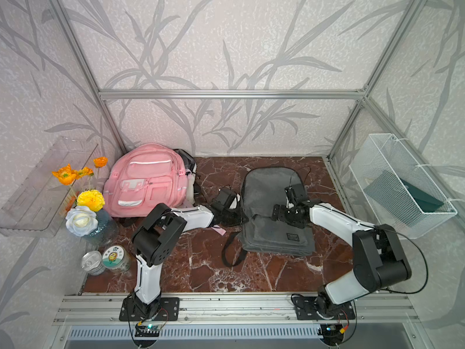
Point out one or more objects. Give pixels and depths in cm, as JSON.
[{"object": "silver tin can", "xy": [91, 261], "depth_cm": 80.9}, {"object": "small orange artificial flower", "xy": [100, 161], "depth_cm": 75.1}, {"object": "yellow artificial flower", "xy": [93, 199], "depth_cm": 68.3}, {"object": "teal glass vase", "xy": [106, 231], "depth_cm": 95.2}, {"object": "aluminium mounting rail", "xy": [193, 309], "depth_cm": 76.3}, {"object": "green book", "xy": [424, 201], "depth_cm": 64.1}]
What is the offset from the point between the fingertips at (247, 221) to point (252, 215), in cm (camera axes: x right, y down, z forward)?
2.5, -2.4, 1.6
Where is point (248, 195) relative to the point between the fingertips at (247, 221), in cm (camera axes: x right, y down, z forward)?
1.6, -10.5, 8.3
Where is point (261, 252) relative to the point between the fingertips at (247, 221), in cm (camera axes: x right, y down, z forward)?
5.1, 11.3, -5.9
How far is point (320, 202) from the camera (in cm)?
66.8
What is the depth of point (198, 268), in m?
0.844
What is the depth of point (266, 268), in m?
0.844
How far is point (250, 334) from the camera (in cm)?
70.9
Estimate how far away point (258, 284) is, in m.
0.805
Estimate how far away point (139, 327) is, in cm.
71.2
